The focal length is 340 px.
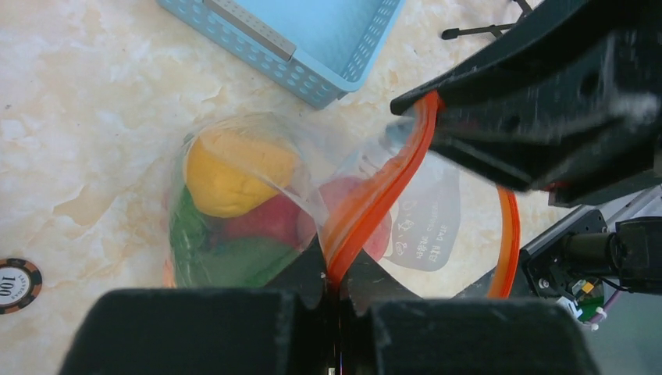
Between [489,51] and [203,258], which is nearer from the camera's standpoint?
[489,51]

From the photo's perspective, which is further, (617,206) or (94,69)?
(617,206)

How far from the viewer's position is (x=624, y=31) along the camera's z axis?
10.4 centimetres

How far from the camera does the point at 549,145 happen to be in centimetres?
13.8

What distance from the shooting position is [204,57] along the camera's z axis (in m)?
0.33

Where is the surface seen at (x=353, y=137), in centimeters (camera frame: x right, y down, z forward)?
(1.9, -5.8, 38.7)

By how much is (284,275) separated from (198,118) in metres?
0.28

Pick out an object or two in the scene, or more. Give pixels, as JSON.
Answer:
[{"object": "clear zip-top bag", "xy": [257, 141]}]

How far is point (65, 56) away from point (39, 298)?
19.9cm

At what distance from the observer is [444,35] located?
463 millimetres

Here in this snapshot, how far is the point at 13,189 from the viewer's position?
0.26m

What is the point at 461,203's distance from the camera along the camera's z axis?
0.44 m

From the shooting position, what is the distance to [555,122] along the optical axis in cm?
10.5

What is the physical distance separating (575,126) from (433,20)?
16.98 inches

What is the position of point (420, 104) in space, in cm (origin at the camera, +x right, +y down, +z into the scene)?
(4.2, -4.2, 17.0)

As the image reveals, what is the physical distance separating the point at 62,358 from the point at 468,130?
0.33 meters

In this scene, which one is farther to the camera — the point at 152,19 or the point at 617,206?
the point at 617,206

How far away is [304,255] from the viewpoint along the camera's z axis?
105 millimetres
